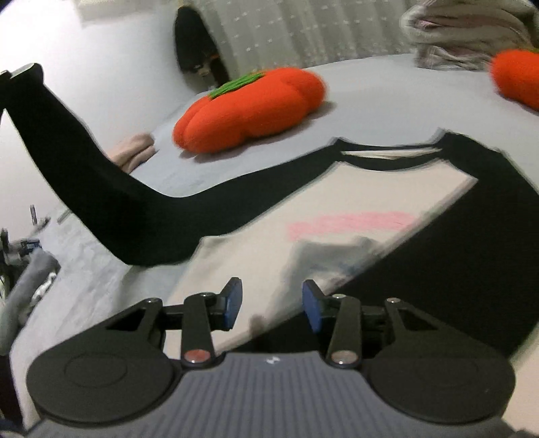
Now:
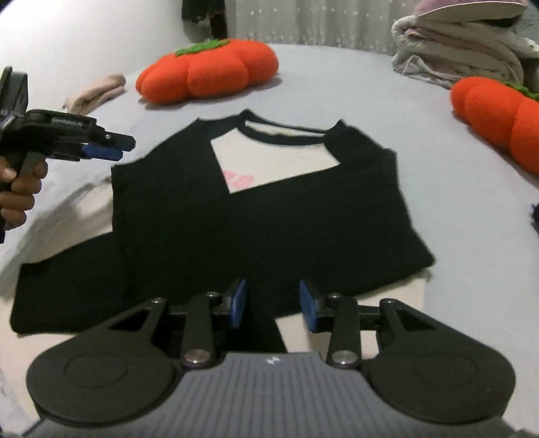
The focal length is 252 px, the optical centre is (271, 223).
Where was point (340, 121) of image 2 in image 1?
[443, 130]
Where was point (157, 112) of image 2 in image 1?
[214, 162]
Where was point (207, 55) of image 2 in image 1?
[252, 89]
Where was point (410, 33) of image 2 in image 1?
[426, 24]
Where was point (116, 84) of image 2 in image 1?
[144, 145]
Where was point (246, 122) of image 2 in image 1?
[342, 152]
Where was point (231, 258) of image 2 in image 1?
[456, 317]
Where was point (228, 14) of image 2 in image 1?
[225, 56]
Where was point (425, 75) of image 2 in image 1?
[449, 63]
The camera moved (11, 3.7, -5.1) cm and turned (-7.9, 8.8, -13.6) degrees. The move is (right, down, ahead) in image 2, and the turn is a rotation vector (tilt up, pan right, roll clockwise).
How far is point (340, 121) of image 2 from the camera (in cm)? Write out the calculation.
Match in image 1: (443, 130)
Lens distortion: too large to triangulate
Estimated depth ≈ 31.5 cm
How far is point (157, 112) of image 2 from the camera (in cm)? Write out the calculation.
Match in image 1: (214, 162)
Lens distortion: too large to triangulate
Estimated depth ≈ 46.3 cm
